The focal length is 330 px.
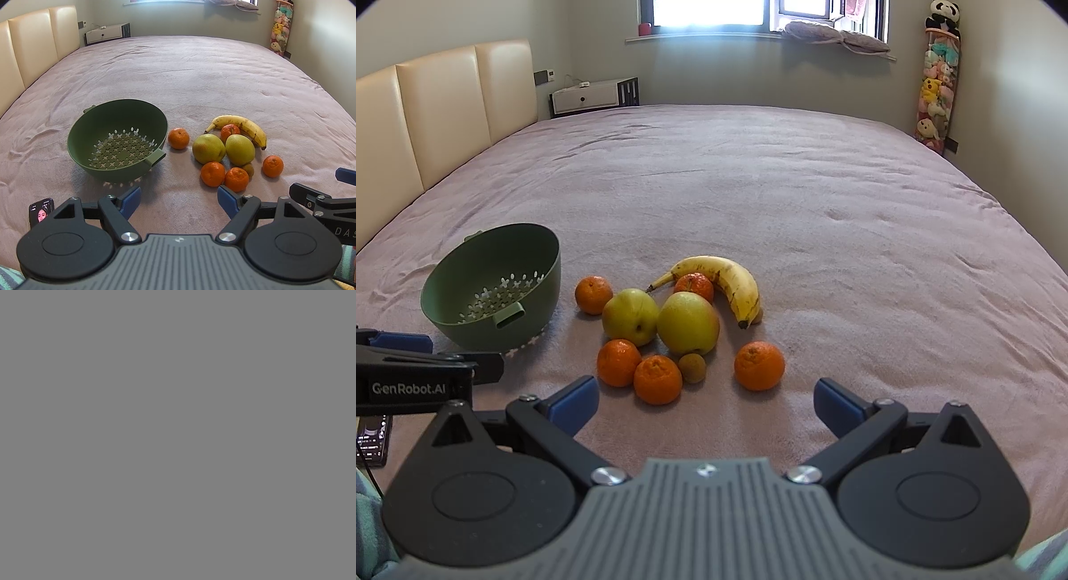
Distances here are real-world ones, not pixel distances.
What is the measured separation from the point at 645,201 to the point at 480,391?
0.443 metres

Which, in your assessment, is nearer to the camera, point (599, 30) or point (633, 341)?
point (633, 341)

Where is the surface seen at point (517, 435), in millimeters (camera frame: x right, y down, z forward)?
(-53, 37, 76)

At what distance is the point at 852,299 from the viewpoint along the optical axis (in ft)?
1.284

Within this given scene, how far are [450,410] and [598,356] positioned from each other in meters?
0.250

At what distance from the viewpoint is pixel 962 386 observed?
28.4cm

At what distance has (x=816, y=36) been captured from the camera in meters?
1.537

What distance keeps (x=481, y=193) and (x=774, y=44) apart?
201.4cm

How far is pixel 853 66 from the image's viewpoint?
1715mm

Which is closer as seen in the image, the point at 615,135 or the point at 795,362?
the point at 795,362

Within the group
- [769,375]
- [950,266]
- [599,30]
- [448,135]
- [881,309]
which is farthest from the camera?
[599,30]

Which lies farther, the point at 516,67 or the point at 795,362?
the point at 516,67

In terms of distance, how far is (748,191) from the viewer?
63.3cm

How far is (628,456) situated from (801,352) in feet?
0.651

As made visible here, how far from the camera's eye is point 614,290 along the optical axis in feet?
1.367

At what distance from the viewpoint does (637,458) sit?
0.255 m

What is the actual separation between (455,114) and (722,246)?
4.209 feet

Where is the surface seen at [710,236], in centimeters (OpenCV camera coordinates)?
(0.3, -10.0, 50.9)

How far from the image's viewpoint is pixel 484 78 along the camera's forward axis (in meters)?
0.976

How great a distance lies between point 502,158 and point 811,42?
192.6cm

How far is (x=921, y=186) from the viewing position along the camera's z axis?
2.352 feet

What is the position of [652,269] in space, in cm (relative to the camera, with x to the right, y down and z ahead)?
(-7.6, -4.3, 45.3)

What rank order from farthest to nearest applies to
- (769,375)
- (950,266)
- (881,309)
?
1. (950,266)
2. (881,309)
3. (769,375)
